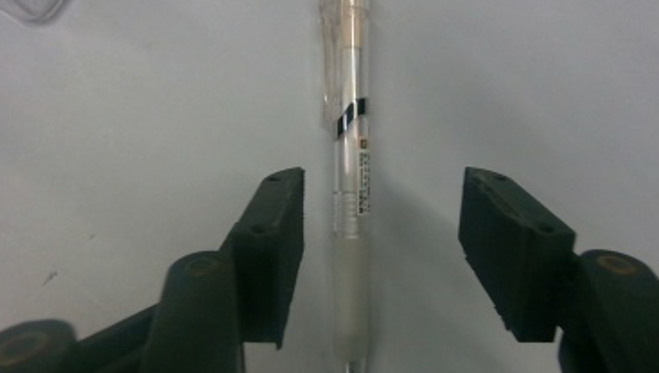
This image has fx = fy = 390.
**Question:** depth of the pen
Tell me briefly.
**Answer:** I'd say 129 millimetres.

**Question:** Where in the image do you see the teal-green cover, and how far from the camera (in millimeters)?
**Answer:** The camera can't see the teal-green cover from here.

